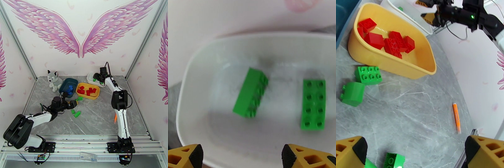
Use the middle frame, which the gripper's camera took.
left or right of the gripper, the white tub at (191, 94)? left
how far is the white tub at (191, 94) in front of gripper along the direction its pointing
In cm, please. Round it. 11
